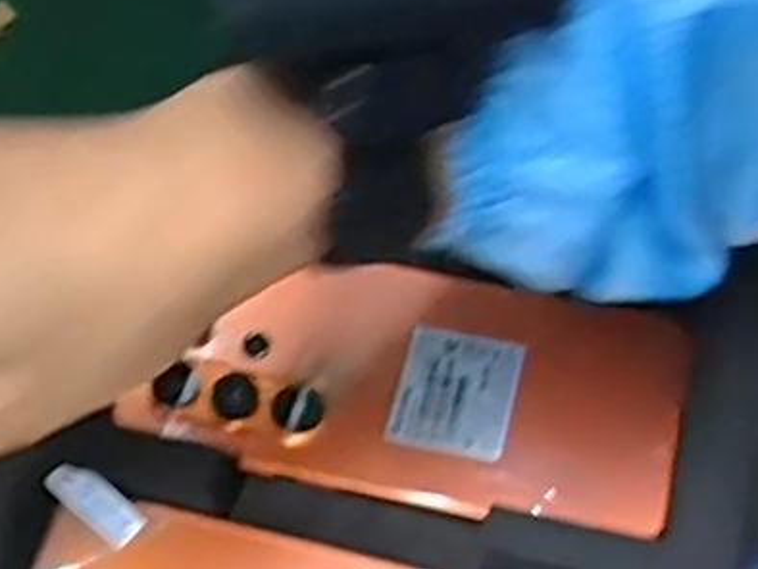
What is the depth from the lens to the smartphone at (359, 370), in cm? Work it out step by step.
Opposite edges: (116, 406), (670, 501)
Real size across the line of sight ≈ 17.5 cm
Apparent size = √((670 - 116)² + (501 - 406)²) = 562 px
Focal length ≈ 1120 px
Distance from the camera = focal length × real size / apparent size = 1120 × 17.5 / 562 = 34.9 cm
